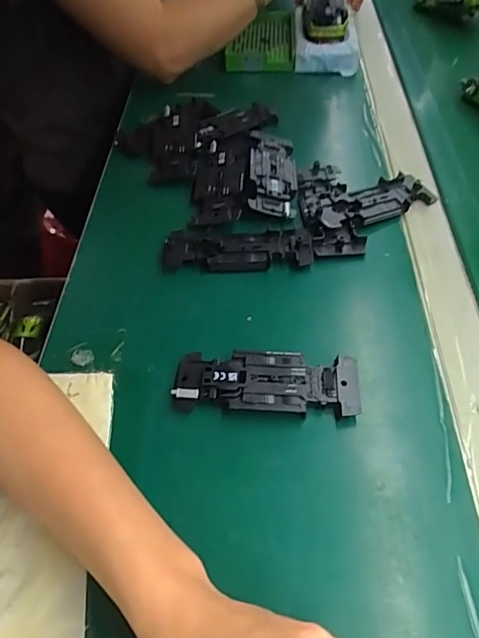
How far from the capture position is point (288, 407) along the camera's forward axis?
1.088 feet

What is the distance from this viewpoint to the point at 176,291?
41.4 cm

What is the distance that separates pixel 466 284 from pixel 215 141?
11.18 inches

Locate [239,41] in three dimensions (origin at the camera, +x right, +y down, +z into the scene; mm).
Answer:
(0, -339, 601)

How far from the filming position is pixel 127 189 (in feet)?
1.723

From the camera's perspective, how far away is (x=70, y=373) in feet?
1.197

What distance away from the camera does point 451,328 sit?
380 mm

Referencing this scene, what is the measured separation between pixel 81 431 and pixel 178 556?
0.093 meters

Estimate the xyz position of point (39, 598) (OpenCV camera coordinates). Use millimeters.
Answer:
(-111, 155, 273)

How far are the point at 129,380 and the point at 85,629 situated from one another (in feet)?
0.508

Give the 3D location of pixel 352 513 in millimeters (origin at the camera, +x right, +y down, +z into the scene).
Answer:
(69, 118, 300)

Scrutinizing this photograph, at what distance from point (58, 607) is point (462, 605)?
0.723 feet

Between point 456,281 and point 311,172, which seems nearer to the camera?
point 456,281

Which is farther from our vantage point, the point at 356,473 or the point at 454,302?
the point at 454,302

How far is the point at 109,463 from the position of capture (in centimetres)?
28.5

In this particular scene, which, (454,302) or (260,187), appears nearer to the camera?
(454,302)

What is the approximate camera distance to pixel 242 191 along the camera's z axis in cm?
45.4

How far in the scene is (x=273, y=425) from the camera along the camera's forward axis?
1.093 feet

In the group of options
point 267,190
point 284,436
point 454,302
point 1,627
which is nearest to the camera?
point 1,627

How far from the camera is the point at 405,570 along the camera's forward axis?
0.914ft

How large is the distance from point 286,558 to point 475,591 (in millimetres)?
105

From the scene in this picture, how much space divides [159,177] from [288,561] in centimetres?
38.9

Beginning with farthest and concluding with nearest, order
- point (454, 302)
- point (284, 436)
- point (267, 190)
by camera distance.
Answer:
point (267, 190), point (454, 302), point (284, 436)
